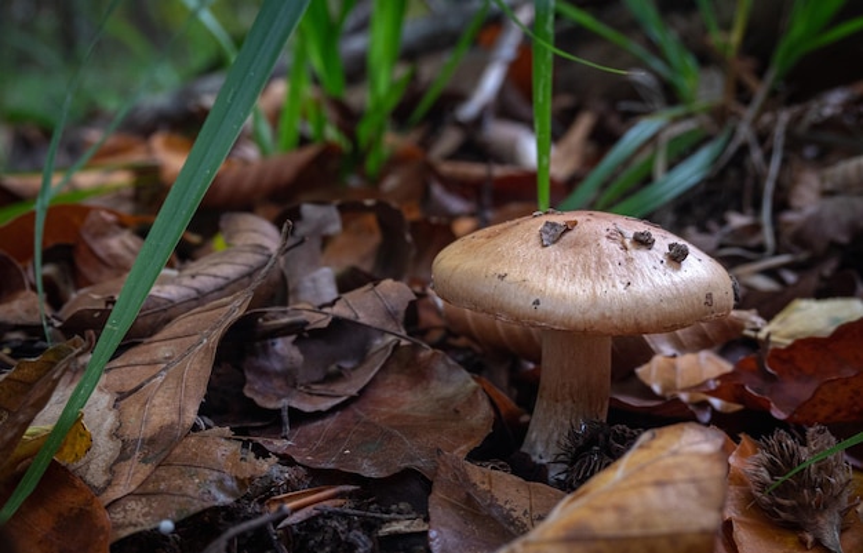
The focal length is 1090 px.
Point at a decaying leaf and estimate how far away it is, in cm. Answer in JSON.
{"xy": [153, 396], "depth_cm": 24.8}
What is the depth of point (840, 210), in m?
0.38
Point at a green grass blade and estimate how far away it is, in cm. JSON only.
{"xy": [674, 179], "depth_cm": 38.7}
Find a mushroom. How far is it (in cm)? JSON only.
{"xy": [581, 299], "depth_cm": 23.7}
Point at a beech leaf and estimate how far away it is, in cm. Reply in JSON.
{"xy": [397, 419], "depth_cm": 27.1}
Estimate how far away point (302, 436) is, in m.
0.27
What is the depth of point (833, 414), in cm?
27.4
